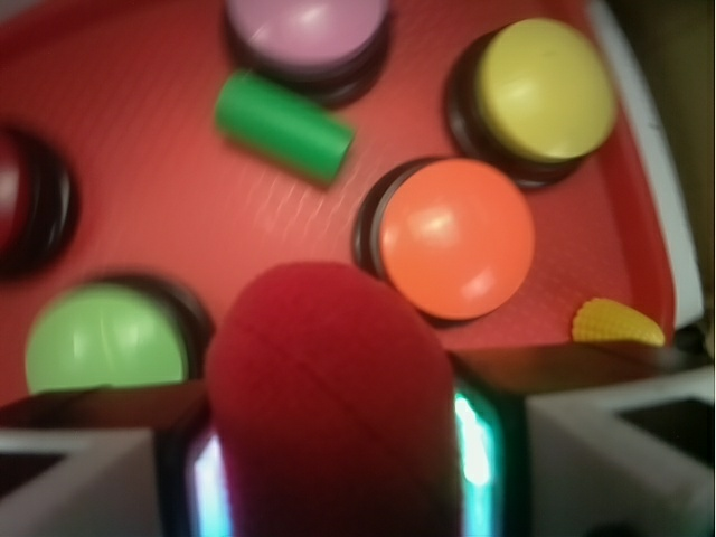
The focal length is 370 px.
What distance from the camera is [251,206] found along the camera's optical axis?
0.188 metres

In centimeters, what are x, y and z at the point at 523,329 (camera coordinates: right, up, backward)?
(10.2, -3.1, -20.2)

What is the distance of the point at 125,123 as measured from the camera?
0.182 m

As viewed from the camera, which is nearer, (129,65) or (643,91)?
(129,65)

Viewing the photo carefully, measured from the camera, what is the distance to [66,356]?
5.89 inches

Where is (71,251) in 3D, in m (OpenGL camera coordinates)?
(-0.137, 0.012, -0.180)

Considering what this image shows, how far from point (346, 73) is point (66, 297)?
0.532 feet

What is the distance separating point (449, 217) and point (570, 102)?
0.083 metres

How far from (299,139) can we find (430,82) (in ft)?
0.281

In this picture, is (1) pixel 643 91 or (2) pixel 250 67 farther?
(1) pixel 643 91

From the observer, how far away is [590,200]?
8.08 inches

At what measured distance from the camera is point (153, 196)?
184mm

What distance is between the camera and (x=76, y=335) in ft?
0.494

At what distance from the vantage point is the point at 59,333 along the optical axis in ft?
0.492

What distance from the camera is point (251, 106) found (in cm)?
16.1

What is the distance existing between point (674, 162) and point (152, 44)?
0.324 metres

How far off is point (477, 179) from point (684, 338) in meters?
0.197

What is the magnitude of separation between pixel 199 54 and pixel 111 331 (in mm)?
144

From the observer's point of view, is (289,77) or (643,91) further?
(643,91)

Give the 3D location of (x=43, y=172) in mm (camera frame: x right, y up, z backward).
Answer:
(-140, 48, -163)

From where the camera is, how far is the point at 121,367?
0.152 metres
